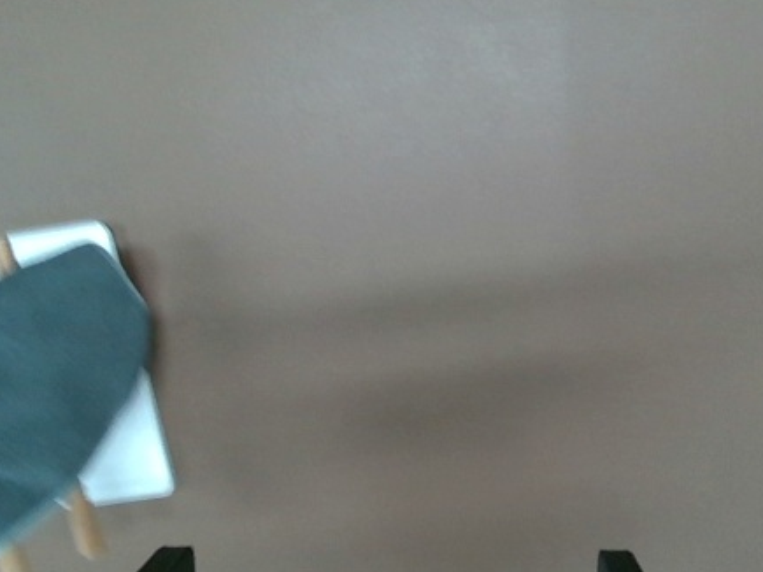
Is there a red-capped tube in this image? no
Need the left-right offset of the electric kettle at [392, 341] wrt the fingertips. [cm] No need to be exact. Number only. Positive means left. not in frame
